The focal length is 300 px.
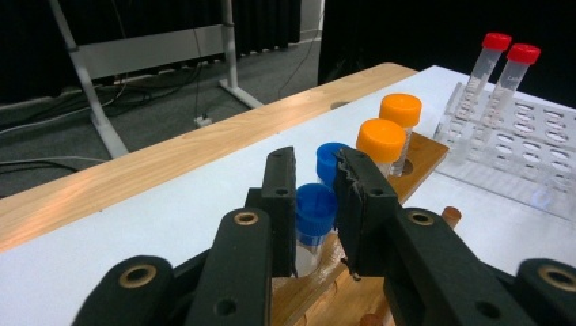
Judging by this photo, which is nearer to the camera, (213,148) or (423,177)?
(423,177)

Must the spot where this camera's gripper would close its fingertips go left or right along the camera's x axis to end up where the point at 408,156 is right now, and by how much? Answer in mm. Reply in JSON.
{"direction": "right", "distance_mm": 66}

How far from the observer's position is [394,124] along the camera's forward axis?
137mm

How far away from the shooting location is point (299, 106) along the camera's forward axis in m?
0.46

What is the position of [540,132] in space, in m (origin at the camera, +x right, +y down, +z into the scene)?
(0.218, -0.026, 0.252)

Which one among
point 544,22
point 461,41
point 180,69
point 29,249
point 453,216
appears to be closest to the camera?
point 453,216

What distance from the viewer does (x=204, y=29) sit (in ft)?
5.15

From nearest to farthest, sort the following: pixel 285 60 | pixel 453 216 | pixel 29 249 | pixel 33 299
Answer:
pixel 453 216
pixel 33 299
pixel 29 249
pixel 285 60

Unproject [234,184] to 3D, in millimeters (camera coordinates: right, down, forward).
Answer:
(-51, 20, 285)

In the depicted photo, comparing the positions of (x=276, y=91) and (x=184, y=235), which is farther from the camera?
(x=276, y=91)

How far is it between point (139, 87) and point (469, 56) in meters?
1.76

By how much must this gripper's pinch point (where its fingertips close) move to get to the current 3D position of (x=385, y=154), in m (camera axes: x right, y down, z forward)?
(0.033, -0.011, 0.018)

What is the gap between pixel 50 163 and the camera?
1.25 metres

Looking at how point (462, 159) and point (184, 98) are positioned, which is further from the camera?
point (184, 98)

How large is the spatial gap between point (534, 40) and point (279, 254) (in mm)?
1098

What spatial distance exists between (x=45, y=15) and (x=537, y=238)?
207.6 cm

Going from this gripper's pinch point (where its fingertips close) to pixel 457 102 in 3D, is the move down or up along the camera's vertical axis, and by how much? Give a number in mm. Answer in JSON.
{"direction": "up", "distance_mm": 65}

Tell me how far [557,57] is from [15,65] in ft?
7.45

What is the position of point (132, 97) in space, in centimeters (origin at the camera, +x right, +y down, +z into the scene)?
(-90.7, -38.8, 172.2)

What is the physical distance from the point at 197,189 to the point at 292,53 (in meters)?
2.38

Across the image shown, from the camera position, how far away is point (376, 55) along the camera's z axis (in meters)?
1.39

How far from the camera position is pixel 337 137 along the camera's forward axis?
1.179 ft

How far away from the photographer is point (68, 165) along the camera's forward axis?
125.6 cm

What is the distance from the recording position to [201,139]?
0.38 m

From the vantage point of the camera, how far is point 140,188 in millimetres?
302

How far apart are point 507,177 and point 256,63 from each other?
2179 mm

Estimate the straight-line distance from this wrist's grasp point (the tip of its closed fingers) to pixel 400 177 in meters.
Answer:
0.08
